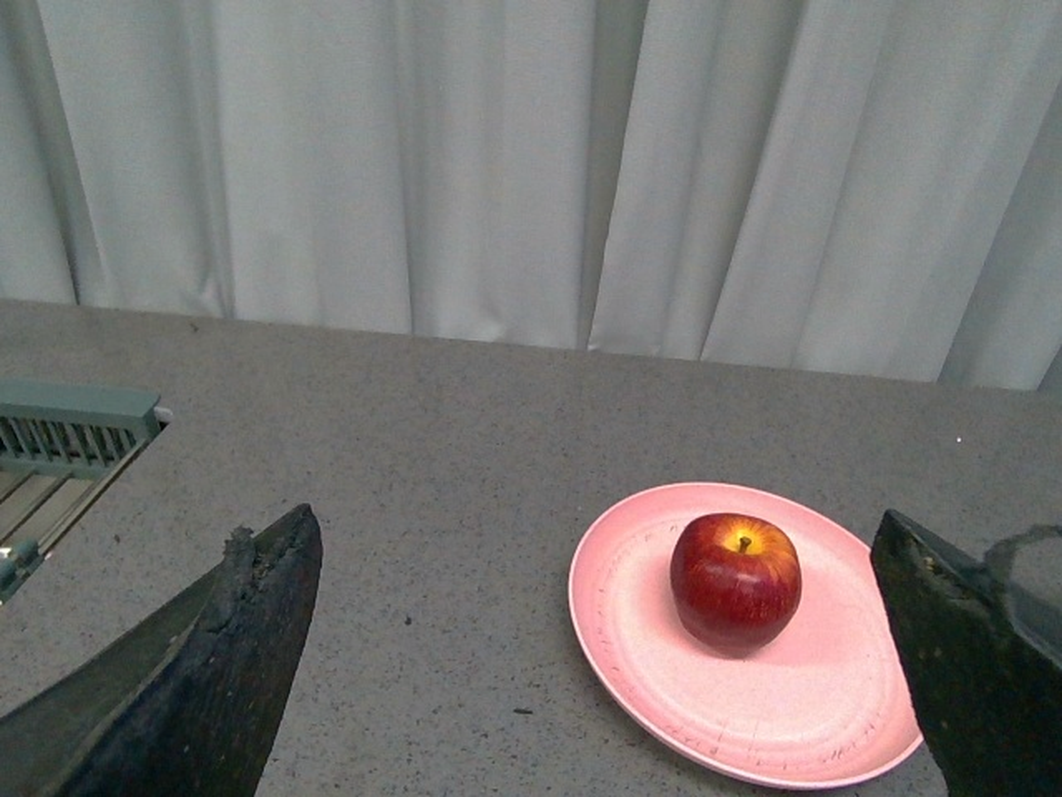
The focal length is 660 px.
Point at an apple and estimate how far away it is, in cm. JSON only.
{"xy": [735, 565], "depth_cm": 38.2}
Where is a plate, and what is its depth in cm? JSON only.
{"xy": [813, 713], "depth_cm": 37.9}
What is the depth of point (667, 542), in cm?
48.4
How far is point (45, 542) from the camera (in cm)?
49.5
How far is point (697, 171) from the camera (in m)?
0.636
